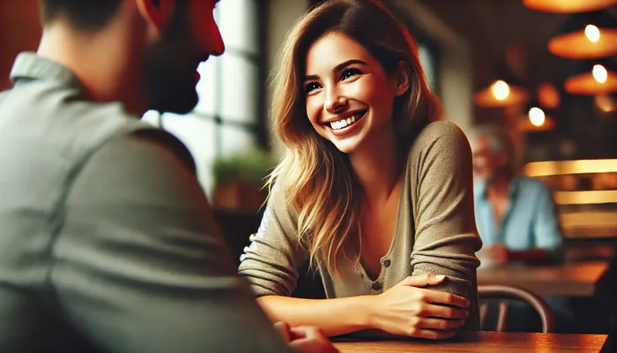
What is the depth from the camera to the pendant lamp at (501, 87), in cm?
381.2
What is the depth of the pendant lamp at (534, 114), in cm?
367.8
